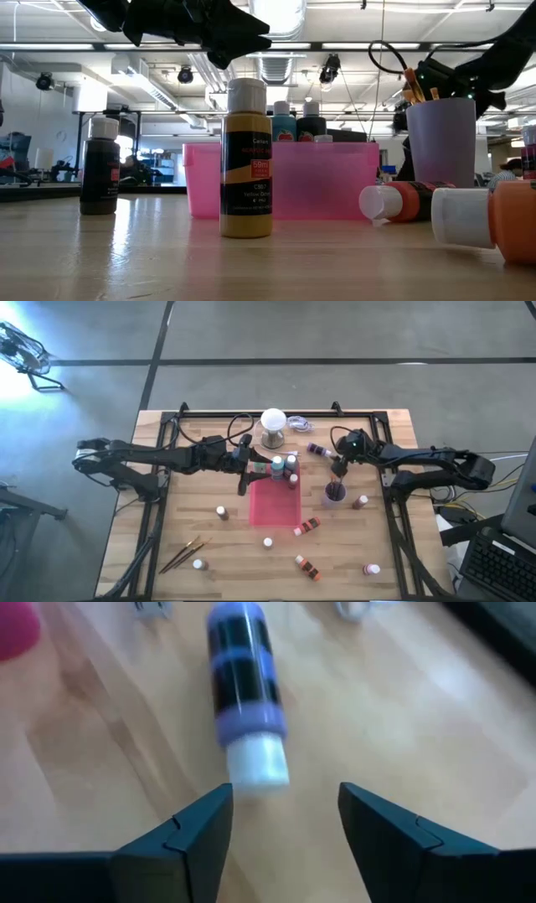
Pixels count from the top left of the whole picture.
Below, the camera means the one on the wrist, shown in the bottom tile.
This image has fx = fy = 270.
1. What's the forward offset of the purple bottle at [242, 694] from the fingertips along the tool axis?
2.4 centimeters
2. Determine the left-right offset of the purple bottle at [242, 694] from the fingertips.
left by 2.1 centimeters
